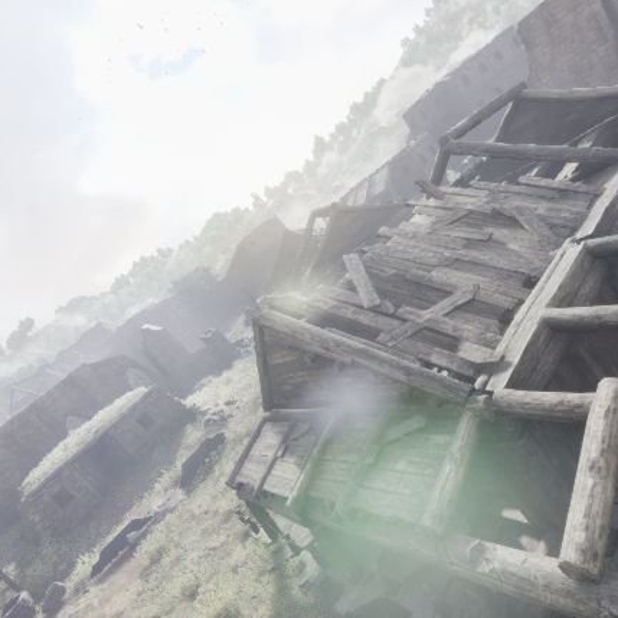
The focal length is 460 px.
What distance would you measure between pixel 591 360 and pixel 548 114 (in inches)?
495

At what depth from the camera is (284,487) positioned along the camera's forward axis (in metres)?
11.1

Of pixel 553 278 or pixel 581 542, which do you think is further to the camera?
pixel 553 278

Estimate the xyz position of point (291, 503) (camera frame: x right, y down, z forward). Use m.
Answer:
(-0.38, 4.38, 10.05)

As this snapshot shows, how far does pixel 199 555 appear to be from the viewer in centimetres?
1622

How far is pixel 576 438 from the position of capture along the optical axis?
324 inches

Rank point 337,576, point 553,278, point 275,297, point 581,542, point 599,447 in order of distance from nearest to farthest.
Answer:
point 581,542
point 599,447
point 553,278
point 337,576
point 275,297

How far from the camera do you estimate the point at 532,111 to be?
1786cm

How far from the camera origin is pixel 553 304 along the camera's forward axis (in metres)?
8.84

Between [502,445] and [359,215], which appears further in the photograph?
[359,215]

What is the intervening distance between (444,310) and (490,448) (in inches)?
119

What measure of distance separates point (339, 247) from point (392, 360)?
1766 centimetres

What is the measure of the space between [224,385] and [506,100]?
74.6 feet

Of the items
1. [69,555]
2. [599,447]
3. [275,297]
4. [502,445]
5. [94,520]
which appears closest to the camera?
[599,447]

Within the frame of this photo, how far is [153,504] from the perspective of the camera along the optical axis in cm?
2077

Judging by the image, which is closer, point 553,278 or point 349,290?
point 553,278

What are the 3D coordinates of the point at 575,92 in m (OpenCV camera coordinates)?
(9.32, -7.48, 16.47)

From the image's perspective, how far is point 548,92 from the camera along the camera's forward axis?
17.1 m

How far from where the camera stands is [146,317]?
58.9 m

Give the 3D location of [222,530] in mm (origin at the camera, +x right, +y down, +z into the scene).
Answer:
(-3195, 8265, 16614)

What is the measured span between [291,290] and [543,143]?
16.3 metres

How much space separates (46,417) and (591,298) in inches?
1291

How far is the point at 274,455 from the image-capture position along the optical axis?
12.5 m
